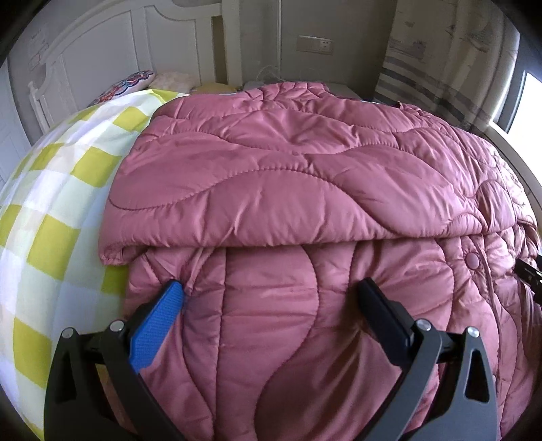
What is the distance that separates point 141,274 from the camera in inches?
4.05

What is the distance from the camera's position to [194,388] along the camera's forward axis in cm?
7.9

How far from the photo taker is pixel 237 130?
14.1 centimetres

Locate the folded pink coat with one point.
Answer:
(288, 189)

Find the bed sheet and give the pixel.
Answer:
(50, 217)

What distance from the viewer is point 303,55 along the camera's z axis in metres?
0.740

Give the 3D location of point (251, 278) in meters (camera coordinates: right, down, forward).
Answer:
(-0.010, 0.027, 0.104)

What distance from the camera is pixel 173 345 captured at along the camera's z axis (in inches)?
3.58

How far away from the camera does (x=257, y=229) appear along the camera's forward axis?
9.7 centimetres

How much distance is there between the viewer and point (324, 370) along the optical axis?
0.085 metres

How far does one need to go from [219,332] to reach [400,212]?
11.5 centimetres

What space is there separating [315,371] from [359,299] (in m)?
0.045

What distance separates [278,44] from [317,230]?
1018 millimetres

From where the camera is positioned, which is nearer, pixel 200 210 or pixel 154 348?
pixel 154 348

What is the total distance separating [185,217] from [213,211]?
0.015 metres

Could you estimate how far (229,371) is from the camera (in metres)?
0.086

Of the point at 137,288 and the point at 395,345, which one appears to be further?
the point at 137,288

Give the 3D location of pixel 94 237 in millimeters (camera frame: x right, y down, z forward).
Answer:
(-153, 10, 134)

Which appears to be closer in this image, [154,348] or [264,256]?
[154,348]
